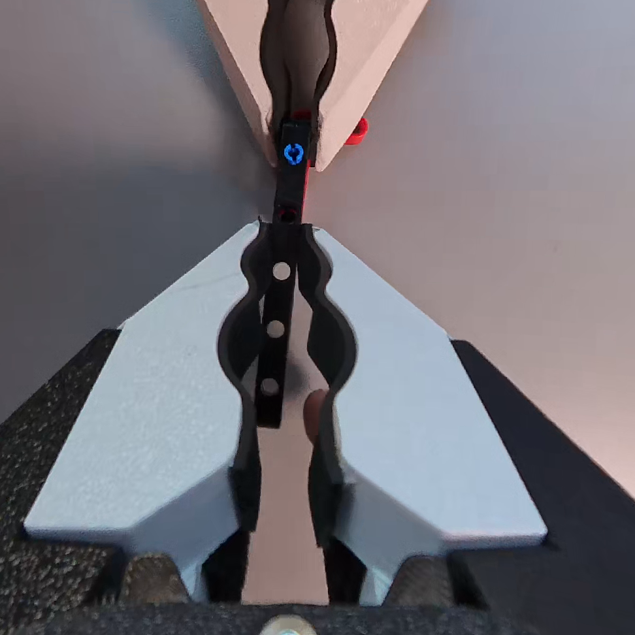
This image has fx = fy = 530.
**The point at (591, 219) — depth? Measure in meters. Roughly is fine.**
0.17 meters

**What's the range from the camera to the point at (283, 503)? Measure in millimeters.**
168 millimeters

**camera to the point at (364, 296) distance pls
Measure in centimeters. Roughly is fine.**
11 centimeters

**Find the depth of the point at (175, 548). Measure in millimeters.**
68 millimeters

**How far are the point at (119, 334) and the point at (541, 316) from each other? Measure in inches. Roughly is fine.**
5 inches

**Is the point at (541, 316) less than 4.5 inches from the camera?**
no

